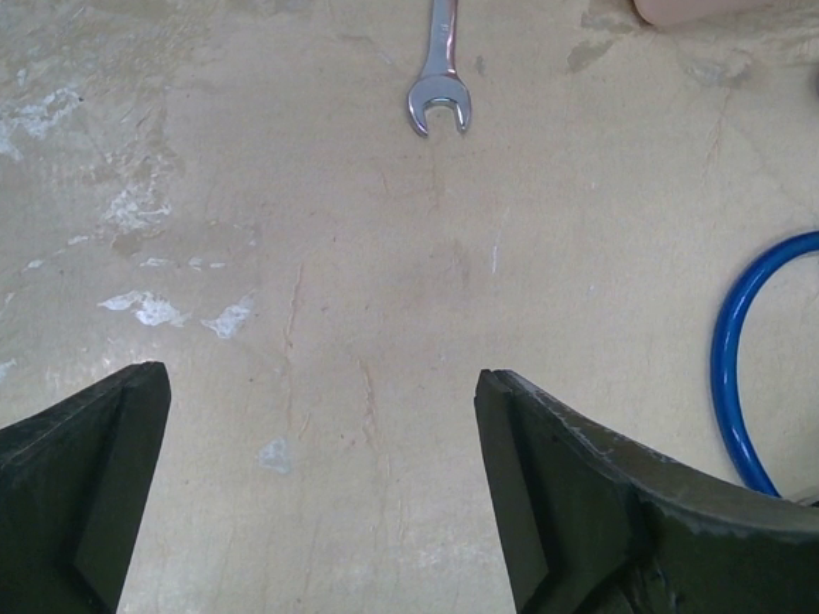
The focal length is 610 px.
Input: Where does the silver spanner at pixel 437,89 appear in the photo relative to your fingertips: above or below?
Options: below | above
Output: above
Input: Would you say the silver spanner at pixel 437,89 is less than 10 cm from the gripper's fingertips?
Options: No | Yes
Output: No
